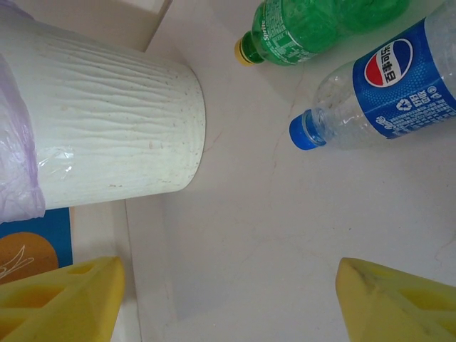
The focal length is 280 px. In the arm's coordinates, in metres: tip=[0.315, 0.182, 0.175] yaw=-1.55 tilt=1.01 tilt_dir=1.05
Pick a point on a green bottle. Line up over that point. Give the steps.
Green bottle: at (292, 31)
Spot straight below the gripper: (422, 219)
Error right in the image ≈ -0.067 m
Error up in the image ≈ 0.137 m
Image right, in the arm's axes = (cos(yaw), sin(yaw)) = (cos(-1.55), sin(-1.55)) = (0.021, -1.000)
Image up, in the arm's axes = (-sin(yaw), cos(yaw)) = (1.000, 0.021)
Move = error right * image right + error up * image up = -0.067 * (0.021, -1.000) + 0.137 * (1.000, 0.021) = (0.136, 0.070) m
Target = tip + move = (0.315, 0.182) + (0.136, 0.070) = (0.451, 0.252) m
Length of the move = sqrt(0.136^2 + 0.070^2) = 0.153 m
Lined up before moving (within 0.02 m)? 0.153 >= 0.02, so no
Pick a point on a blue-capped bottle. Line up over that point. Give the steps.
Blue-capped bottle: at (388, 94)
Spot straight below the gripper: (422, 219)
Error right in the image ≈ 0.003 m
Error up in the image ≈ 0.076 m
Image right, in the arm's axes = (cos(yaw), sin(yaw)) = (cos(-1.55), sin(-1.55)) = (0.021, -1.000)
Image up, in the arm's axes = (-sin(yaw), cos(yaw)) = (1.000, 0.021)
Move = error right * image right + error up * image up = 0.003 * (0.021, -1.000) + 0.076 * (1.000, 0.021) = (0.076, -0.001) m
Target = tip + move = (0.315, 0.182) + (0.076, -0.001) = (0.391, 0.181) m
Length of the move = sqrt(0.076^2 + (-0.001)^2) = 0.076 m
Lined up before moving (within 0.02 m)? 0.076 >= 0.02, so no
